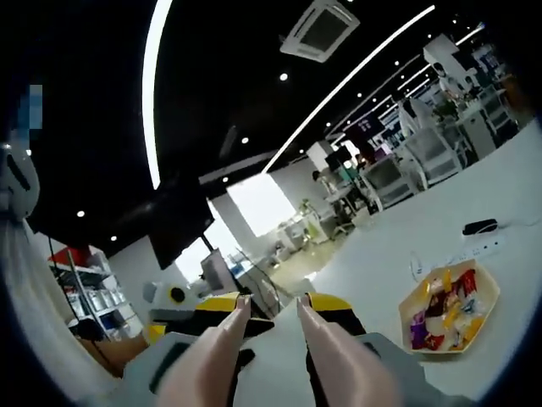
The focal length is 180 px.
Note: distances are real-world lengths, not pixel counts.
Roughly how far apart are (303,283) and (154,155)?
7.516 ft

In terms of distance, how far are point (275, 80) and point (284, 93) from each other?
54.7 centimetres

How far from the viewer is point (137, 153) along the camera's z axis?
2090mm

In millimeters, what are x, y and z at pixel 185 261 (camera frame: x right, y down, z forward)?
(-2155, 1240, 3816)

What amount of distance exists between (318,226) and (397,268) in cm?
357.9

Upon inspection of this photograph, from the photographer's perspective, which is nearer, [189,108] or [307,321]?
[307,321]

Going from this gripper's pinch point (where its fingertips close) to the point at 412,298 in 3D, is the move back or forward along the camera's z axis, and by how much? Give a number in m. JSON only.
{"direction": "forward", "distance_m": 0.123}

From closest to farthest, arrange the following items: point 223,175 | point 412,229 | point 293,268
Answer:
1. point 412,229
2. point 293,268
3. point 223,175

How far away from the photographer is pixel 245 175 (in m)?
5.538

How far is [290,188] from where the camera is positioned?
5810mm

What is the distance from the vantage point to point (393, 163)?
1.589m

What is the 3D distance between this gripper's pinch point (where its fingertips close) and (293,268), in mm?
3767

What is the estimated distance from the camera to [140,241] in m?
3.481

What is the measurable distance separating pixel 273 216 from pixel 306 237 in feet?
4.490

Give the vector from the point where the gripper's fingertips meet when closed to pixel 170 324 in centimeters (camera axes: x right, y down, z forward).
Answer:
(-15.6, 10.4, 5.4)

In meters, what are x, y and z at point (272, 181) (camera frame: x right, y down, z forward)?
(-0.076, -0.967, 5.928)

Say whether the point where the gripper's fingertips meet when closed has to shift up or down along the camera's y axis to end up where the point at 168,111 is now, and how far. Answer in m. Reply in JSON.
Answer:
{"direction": "up", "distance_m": 1.474}

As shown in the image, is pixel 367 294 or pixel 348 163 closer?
pixel 367 294

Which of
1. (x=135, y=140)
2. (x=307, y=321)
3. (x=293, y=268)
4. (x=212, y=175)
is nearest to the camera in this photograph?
(x=307, y=321)

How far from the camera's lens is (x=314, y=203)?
4.064m

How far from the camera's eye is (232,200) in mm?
5248

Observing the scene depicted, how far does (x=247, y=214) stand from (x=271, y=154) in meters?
1.918

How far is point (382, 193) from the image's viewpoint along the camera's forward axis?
70.01 inches

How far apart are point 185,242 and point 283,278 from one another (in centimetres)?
306.5

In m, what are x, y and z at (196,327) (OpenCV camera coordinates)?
(-0.034, 0.052, 0.061)

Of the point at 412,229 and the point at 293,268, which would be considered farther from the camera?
the point at 293,268

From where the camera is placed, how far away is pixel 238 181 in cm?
555.9
